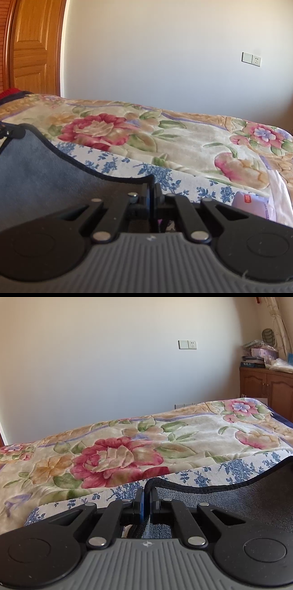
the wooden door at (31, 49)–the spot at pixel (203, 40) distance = 64.0 inches
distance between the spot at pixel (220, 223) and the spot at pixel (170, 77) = 58.0 inches
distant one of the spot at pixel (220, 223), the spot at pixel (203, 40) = The spot at pixel (203, 40)
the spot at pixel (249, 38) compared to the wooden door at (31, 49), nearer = The spot at pixel (249, 38)
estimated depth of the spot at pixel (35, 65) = 50.4 inches
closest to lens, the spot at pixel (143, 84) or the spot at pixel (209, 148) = The spot at pixel (209, 148)
